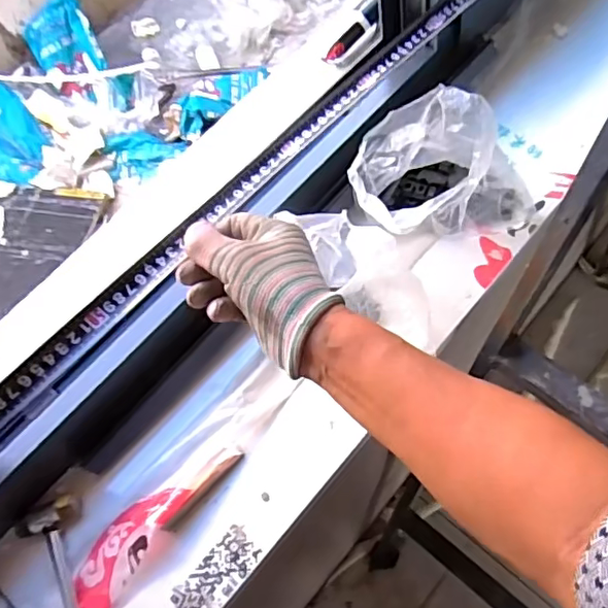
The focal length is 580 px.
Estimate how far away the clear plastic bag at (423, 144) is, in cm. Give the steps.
Edges: (348, 179), (522, 180)
Physical size ≈ 19.1 cm
Apparent size = √((522 − 348)² + (180 − 179)²) = 174 px
Depth = focal length × physical size ÷ apparent size = 580 × 19.1 ÷ 174 = 63.7 cm
